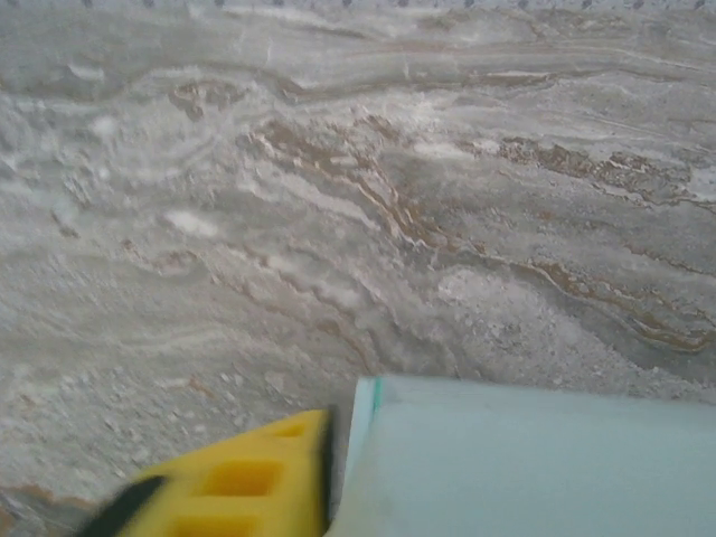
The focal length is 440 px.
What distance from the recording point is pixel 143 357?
7.58 inches

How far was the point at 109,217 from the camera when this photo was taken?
23.8 centimetres

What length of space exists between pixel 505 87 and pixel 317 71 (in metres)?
0.14

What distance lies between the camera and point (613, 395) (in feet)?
0.62

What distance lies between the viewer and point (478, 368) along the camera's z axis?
195mm

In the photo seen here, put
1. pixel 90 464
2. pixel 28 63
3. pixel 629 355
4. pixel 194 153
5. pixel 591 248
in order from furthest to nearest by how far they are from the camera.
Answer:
pixel 28 63 > pixel 194 153 > pixel 591 248 > pixel 629 355 > pixel 90 464

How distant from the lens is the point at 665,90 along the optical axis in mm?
330

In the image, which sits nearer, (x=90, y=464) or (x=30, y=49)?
(x=90, y=464)

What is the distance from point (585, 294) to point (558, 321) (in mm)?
24

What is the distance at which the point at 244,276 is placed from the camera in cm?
21.9

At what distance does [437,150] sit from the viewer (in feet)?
0.92

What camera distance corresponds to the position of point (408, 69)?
0.33 metres

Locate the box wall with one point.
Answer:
[526, 459]

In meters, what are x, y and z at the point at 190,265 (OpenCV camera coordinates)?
(-0.087, -0.002, 0.222)

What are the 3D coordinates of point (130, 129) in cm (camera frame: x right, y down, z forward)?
(-15.1, -9.1, 28.2)

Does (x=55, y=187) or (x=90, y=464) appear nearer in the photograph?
(x=90, y=464)

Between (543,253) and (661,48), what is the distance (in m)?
0.27

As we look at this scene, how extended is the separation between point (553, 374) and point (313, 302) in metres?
0.11
